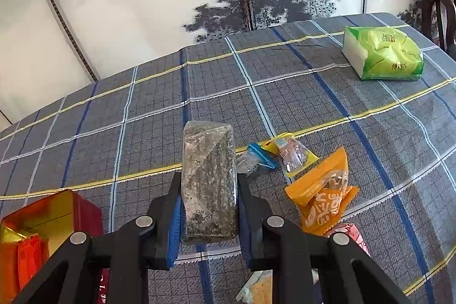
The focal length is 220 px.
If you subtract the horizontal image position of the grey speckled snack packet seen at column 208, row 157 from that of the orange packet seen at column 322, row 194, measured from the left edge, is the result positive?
yes
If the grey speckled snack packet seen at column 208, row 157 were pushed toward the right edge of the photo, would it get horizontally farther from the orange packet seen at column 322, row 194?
no
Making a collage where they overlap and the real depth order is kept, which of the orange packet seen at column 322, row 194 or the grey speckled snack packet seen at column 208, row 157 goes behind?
the orange packet
